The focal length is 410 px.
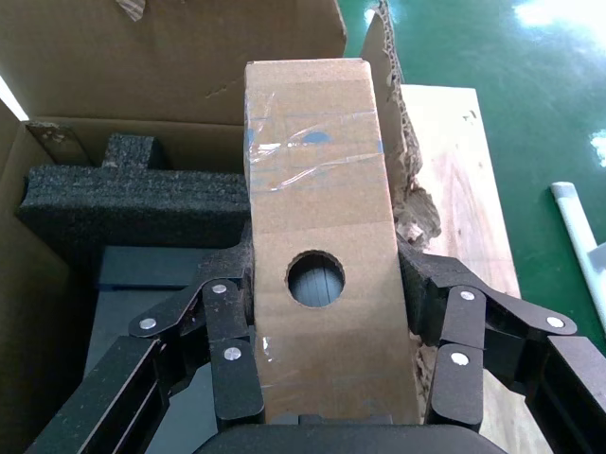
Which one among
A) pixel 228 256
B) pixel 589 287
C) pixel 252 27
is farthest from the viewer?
pixel 589 287

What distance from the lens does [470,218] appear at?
1.122 metres

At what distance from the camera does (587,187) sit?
1320 mm

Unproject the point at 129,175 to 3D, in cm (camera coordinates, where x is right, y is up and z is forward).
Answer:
(-15.6, 4.6, 36.7)

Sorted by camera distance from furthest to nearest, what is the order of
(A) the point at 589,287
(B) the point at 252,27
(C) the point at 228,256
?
(A) the point at 589,287 → (B) the point at 252,27 → (C) the point at 228,256

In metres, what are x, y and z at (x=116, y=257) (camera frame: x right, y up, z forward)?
(-0.189, -0.031, 0.415)

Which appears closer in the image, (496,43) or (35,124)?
(35,124)

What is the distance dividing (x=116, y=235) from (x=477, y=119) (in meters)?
1.150

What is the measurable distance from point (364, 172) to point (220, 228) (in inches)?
10.17

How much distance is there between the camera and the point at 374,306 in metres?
0.138

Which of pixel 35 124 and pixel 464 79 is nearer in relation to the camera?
pixel 35 124

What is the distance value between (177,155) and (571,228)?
1225 millimetres

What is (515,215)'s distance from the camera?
1.246 m

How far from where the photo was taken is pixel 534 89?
1.448 metres

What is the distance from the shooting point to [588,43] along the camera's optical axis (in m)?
1.556

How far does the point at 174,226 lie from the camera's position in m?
0.385

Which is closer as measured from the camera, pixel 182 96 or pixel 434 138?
pixel 182 96

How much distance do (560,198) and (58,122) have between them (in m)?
1.347

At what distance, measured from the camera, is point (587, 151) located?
137.7 cm

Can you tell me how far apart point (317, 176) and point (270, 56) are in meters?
0.218

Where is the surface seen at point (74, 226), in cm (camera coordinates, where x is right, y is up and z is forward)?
(-21.5, 0.0, 38.2)

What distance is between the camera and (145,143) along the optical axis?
390 millimetres

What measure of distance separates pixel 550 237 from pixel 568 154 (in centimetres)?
33.1
